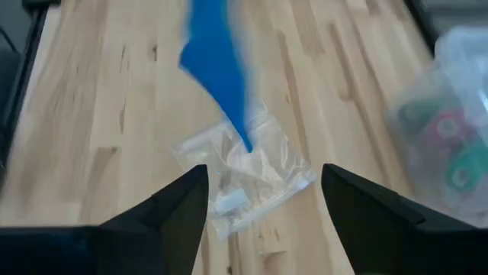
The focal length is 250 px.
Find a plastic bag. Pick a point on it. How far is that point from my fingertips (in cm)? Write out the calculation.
Where the fingertips would meet: pixel (267, 177), depth ~ 10.9 cm
Plastic bag: pixel (256, 178), depth ~ 35.6 cm
Forward = object depth - fingertip depth = 35.6 - 10.9 = 24.7 cm
Right of the fingertips ~ 0.8 cm
Down from the fingertips ~ 4.4 cm
Total distance = sqrt(forward**2 + right**2 + down**2) = sqrt(24.7**2 + 0.8**2 + 4.4**2) = 25.1 cm
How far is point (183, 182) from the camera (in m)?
0.08
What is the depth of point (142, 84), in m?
0.40
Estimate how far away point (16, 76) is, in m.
0.37
